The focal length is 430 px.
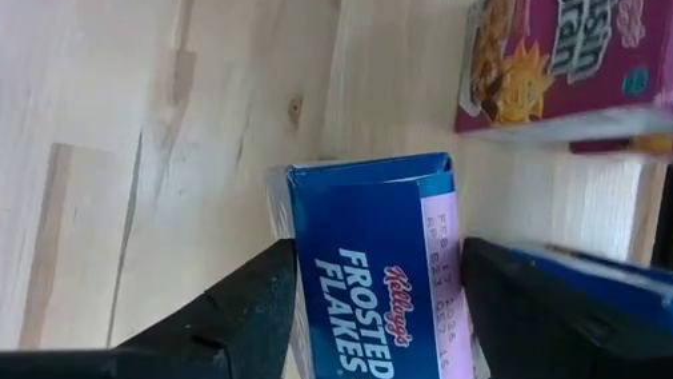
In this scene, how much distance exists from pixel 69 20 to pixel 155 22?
44mm

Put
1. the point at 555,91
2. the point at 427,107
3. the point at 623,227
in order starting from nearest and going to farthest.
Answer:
the point at 555,91 → the point at 427,107 → the point at 623,227

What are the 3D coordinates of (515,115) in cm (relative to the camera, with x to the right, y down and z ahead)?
(7.5, -3.1, 17.8)

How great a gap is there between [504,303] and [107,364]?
0.228 ft

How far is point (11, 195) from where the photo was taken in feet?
0.78

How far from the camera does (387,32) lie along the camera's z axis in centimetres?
22.5

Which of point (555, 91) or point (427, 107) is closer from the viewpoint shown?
point (555, 91)

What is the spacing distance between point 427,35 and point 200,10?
130 millimetres

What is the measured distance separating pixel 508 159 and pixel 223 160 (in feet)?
0.54

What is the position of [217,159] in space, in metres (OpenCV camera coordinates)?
(-0.069, -0.018, 0.256)

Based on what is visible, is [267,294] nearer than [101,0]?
Yes

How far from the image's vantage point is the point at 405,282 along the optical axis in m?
0.10

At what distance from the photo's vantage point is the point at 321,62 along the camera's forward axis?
0.27 metres

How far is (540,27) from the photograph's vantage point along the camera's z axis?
16.9 cm

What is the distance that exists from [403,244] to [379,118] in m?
0.14

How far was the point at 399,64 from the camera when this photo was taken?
0.744 ft

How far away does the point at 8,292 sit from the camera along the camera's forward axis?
240 mm

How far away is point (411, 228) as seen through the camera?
0.324 feet

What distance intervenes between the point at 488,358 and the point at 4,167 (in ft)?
0.86

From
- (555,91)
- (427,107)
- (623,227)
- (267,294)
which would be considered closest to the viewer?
(267,294)

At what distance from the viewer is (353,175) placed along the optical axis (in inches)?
3.86

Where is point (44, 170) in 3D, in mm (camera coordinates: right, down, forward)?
(-160, -11, 240)

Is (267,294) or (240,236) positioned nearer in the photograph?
(267,294)
